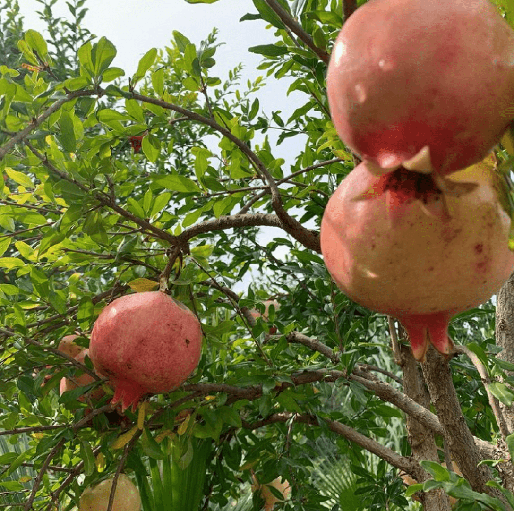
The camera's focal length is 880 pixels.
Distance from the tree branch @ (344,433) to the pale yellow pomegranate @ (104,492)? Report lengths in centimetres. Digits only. 34.1
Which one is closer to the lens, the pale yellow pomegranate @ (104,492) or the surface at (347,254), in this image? surface at (347,254)
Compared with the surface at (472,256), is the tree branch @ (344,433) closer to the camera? no
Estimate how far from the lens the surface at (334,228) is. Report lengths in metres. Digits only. 0.630
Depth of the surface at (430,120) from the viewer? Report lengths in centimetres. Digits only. 55.9
